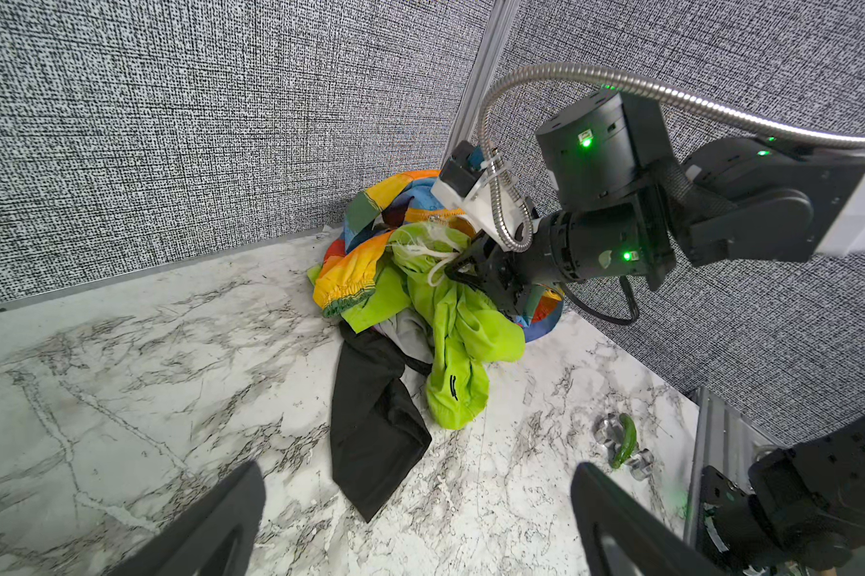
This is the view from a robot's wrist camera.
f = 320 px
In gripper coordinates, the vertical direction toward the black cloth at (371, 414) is down.
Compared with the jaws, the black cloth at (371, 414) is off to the left.
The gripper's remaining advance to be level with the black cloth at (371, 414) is 0.23 metres.
